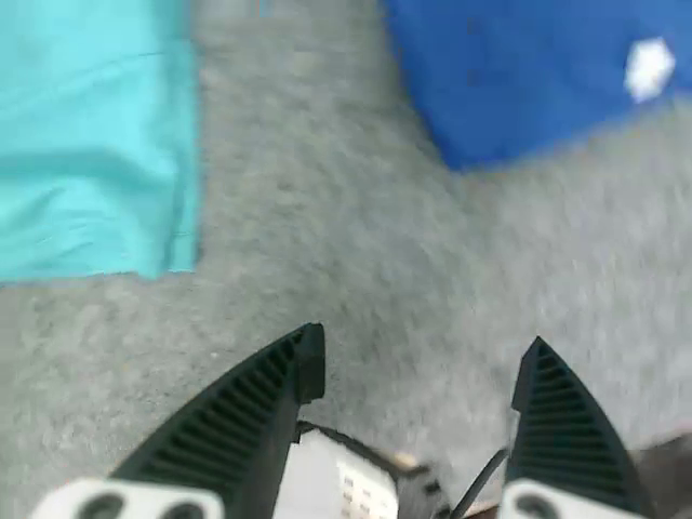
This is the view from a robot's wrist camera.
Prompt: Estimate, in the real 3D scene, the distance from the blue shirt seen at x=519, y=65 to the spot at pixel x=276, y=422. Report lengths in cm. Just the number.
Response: 16.3

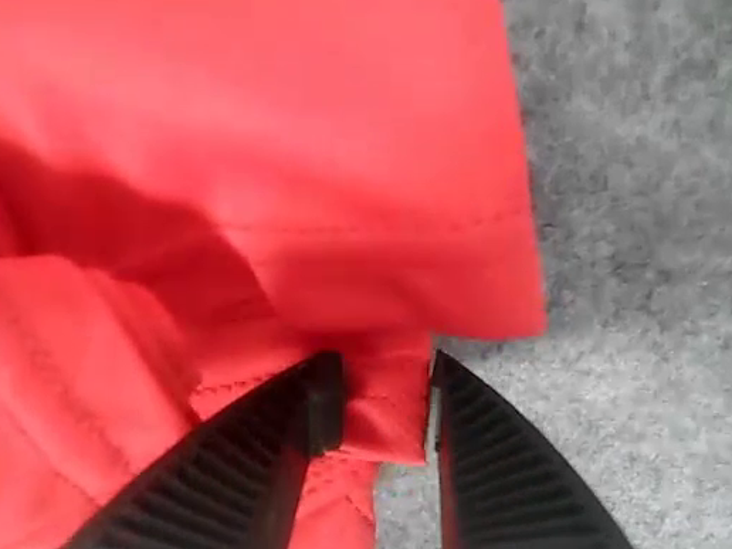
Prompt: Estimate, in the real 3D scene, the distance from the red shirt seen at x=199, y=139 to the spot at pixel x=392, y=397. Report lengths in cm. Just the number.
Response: 6.0

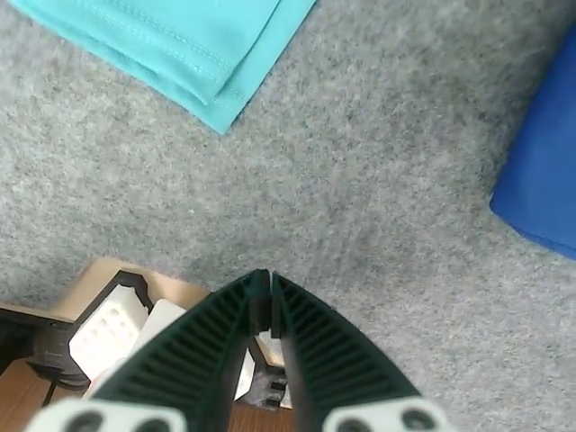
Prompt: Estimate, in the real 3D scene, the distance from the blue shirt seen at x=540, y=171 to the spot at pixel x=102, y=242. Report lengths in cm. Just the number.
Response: 21.2

